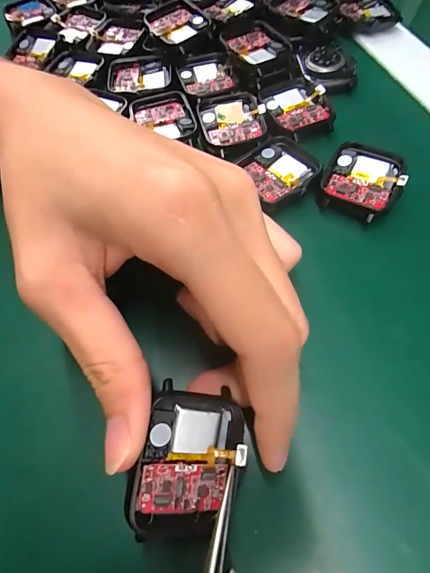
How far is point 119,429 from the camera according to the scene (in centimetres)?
10.5

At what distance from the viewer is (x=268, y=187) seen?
7.05 inches

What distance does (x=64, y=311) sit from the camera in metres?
0.11

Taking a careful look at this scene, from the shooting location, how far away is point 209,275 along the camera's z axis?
9.0cm

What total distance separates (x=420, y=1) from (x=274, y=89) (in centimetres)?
74.0

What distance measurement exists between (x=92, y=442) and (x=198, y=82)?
222mm

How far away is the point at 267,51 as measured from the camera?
0.22 m

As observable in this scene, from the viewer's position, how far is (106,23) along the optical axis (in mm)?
257

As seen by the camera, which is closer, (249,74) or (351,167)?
(351,167)

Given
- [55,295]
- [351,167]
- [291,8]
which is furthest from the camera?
[291,8]

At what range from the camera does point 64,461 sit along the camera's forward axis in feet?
0.50

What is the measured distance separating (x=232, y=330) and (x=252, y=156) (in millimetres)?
128

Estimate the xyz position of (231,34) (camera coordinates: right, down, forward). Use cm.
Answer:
(1.1, -16.6, 22.6)

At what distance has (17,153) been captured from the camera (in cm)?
12.1

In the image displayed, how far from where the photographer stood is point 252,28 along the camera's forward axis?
22.9cm

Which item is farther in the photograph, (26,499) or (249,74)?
(249,74)

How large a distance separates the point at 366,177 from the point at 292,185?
40mm

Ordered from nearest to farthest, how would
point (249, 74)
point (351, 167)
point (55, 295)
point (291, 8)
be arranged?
point (55, 295)
point (351, 167)
point (249, 74)
point (291, 8)

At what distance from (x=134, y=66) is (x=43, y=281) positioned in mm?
195

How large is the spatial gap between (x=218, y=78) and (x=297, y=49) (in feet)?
0.21

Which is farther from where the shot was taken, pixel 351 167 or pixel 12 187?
pixel 351 167

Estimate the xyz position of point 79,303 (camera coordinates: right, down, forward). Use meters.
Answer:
(-0.043, 0.006, 0.108)

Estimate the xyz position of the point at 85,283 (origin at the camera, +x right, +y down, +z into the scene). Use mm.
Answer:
(-42, -1, 111)
